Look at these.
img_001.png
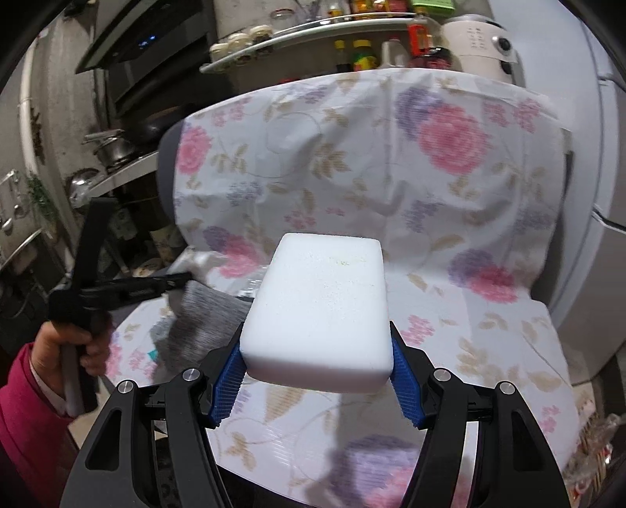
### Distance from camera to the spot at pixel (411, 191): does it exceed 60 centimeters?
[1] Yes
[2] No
2

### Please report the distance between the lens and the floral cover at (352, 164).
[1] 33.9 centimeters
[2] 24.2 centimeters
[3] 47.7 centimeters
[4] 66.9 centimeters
1

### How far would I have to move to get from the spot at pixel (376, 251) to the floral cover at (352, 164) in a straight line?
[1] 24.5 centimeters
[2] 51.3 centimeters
1

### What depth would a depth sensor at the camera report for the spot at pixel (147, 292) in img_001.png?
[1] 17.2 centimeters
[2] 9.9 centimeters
1

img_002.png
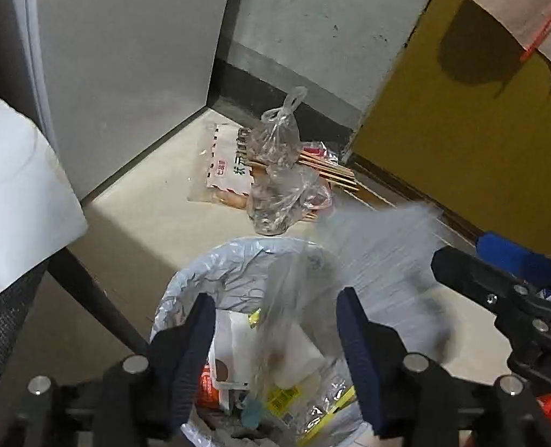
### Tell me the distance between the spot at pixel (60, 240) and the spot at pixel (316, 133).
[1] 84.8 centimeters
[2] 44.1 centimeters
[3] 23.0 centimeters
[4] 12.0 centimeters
1

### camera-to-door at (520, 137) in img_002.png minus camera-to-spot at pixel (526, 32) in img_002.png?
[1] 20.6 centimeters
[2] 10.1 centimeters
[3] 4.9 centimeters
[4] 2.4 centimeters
1

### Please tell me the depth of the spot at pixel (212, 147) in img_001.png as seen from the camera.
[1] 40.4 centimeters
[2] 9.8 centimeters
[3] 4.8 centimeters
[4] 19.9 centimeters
1

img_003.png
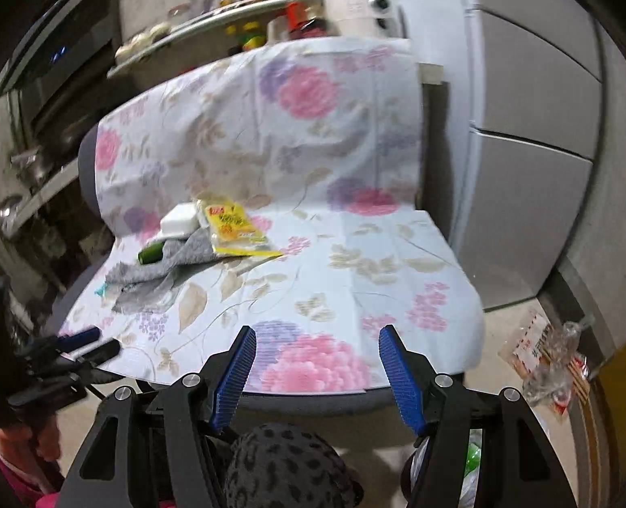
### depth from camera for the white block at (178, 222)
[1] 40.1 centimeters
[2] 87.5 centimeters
1

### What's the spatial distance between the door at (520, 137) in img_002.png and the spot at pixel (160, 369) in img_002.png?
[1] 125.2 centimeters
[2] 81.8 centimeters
2

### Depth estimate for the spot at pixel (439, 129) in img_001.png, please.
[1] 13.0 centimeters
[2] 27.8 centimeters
2

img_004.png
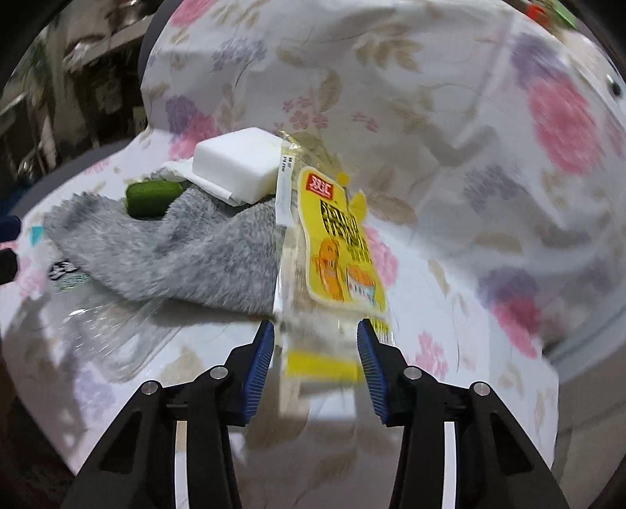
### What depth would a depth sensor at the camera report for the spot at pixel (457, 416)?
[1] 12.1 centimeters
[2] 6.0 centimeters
2

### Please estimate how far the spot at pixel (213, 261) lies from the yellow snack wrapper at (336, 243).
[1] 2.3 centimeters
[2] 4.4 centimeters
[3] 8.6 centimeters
3

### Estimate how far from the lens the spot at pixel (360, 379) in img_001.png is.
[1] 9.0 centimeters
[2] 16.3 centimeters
1

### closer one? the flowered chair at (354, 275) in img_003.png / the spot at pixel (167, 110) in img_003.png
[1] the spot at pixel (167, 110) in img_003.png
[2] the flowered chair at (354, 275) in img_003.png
2

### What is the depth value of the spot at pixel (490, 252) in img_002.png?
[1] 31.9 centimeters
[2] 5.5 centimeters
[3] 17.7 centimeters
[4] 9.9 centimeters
3

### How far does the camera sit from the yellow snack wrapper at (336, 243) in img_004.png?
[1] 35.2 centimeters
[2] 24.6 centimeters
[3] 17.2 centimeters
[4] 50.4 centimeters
3

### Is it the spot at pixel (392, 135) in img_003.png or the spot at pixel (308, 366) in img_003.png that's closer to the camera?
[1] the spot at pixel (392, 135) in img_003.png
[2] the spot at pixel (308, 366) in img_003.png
2

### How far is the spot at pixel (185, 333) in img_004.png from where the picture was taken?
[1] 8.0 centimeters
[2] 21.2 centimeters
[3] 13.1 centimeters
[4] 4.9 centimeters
3

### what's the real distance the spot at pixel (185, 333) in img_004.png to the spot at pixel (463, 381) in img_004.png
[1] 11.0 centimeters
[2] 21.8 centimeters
2

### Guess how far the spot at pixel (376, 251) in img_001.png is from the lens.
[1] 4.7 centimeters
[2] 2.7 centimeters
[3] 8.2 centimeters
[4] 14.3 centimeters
4

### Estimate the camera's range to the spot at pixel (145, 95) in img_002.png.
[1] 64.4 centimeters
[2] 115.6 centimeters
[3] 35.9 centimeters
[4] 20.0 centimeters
1

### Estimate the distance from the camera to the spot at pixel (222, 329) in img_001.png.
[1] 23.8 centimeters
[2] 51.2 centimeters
1

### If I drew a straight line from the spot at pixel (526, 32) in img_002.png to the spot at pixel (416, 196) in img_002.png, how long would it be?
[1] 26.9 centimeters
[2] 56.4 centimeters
2

